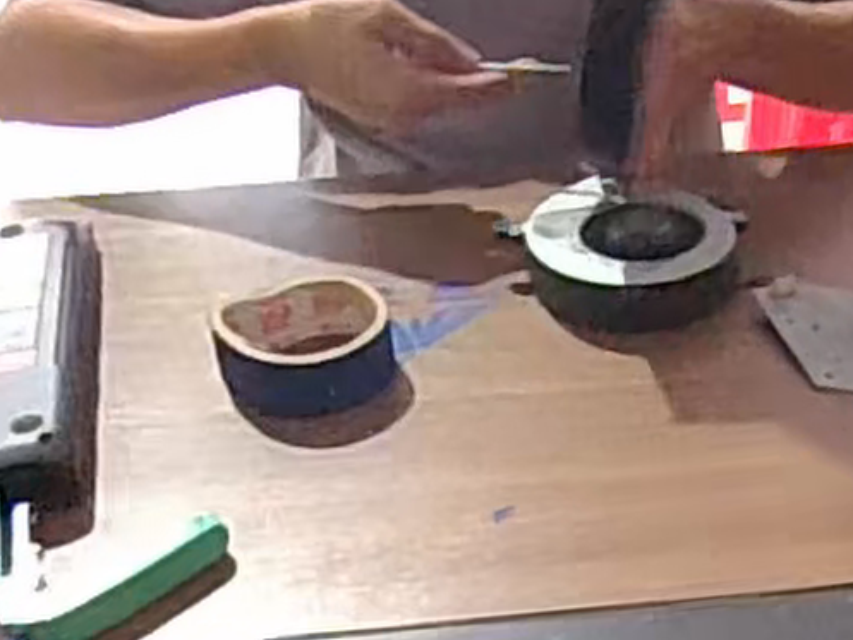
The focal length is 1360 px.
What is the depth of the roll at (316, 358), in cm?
68.2
